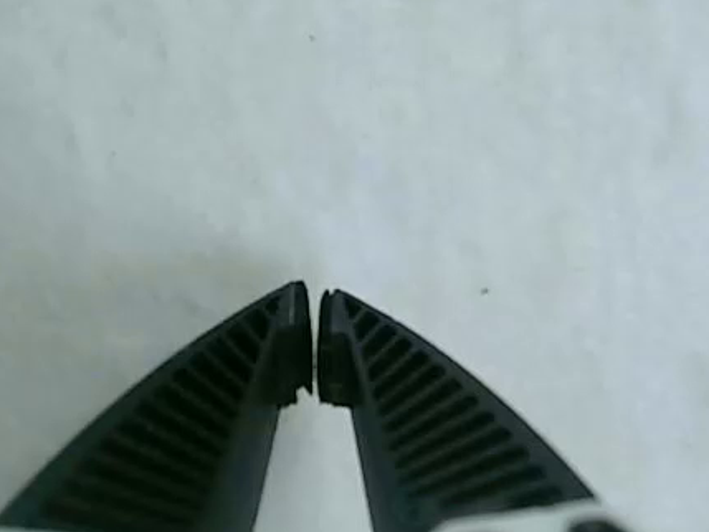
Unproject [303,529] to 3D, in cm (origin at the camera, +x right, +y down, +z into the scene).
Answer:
(-1.0, 5.2, 15.1)

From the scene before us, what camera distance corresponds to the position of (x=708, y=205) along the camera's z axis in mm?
164

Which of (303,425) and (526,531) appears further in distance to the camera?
(303,425)

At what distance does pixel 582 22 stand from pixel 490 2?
0.070ft

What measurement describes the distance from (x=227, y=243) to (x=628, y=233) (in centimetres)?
8.6

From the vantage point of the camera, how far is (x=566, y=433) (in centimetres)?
16.1

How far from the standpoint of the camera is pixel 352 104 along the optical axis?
0.494 ft

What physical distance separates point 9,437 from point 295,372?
5.9 cm

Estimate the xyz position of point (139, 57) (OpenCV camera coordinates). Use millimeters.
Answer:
(-42, -41, 145)

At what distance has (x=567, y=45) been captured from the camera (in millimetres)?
159

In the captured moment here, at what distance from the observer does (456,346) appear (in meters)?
0.156

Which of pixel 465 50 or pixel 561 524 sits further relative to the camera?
pixel 465 50

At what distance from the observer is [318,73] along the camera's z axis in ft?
0.490

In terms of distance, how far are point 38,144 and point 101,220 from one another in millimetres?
19

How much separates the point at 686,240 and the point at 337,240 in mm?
78

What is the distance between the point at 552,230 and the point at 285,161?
0.194ft

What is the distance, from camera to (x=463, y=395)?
10.3 centimetres

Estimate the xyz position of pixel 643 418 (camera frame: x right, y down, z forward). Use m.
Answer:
(0.063, 0.033, 0.164)

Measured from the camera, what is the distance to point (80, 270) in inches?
5.71

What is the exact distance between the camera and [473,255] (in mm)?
156
